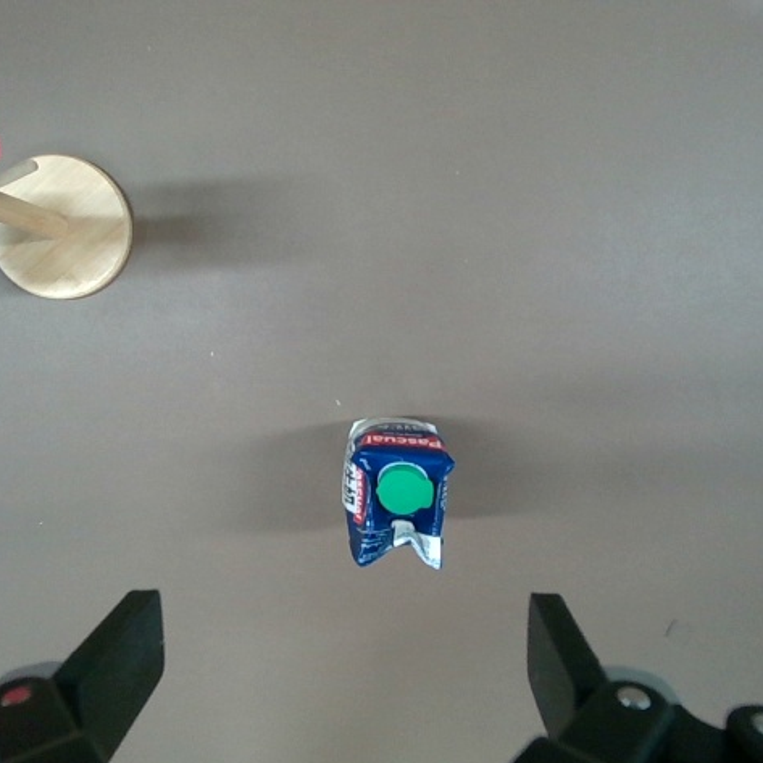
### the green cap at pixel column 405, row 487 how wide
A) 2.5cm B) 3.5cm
B

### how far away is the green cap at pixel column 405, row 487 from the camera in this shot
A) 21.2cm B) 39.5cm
B

